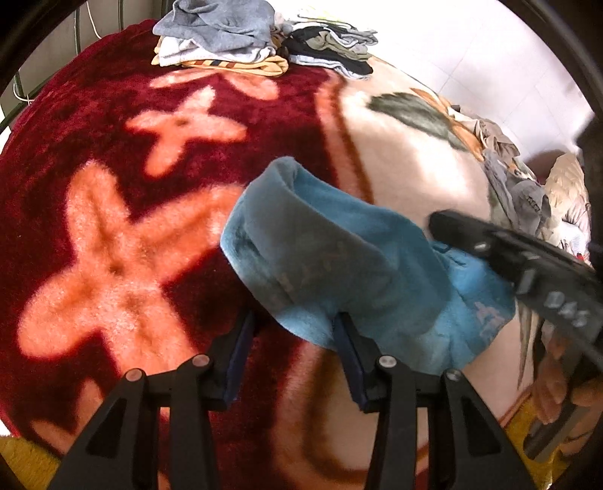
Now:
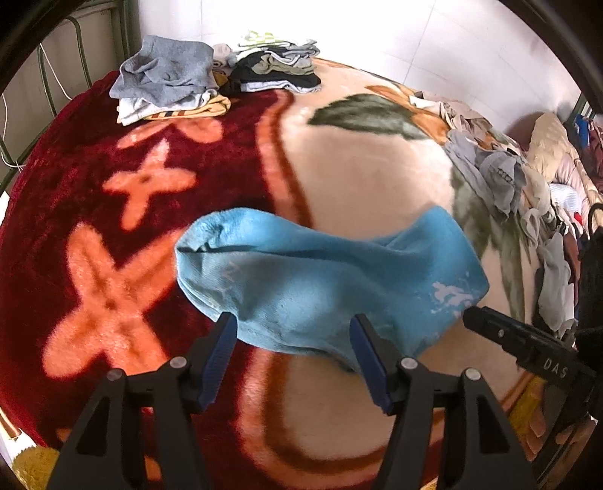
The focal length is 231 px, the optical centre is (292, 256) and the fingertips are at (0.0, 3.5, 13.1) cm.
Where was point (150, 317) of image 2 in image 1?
[173, 292]
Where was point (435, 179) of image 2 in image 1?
[476, 193]
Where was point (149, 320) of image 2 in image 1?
[170, 297]
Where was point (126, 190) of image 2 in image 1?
[156, 130]
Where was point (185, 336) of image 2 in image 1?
[218, 325]
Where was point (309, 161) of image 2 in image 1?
[372, 144]
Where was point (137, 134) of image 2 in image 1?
[176, 77]
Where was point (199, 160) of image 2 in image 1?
[251, 115]
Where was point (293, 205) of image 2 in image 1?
[357, 185]
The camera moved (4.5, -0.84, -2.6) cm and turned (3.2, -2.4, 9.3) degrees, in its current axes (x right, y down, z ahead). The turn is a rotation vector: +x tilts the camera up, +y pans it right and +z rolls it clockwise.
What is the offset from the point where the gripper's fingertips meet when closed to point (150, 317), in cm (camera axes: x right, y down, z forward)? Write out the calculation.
Same point in image 1: (173, 292)
Lens distortion: too large to triangulate
Depth by eye ~ 13.6 cm
Right of the camera ~ -9.9 cm
Down from the camera ~ 4.3 cm
From the fingertips = (right, down, depth) - fingertips = (-9.9, 4.3, 13.6) - (0.0, 3.5, 13.1) = (-9.9, 0.8, 0.5) cm
Is that point where the fingertips would close? no
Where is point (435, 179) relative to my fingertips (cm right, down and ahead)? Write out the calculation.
Same point in image 1: (476, 193)
Lens distortion: too large to triangulate
Depth by eye ~ 22.8 cm
Right of the camera ~ 17.2 cm
Down from the camera ~ -9.3 cm
From the fingertips = (right, down, depth) - fingertips = (17.2, -9.3, 22.8) - (0.0, 3.5, 13.1) = (17.2, -12.8, 9.7) cm
Is that point where the fingertips would close? no
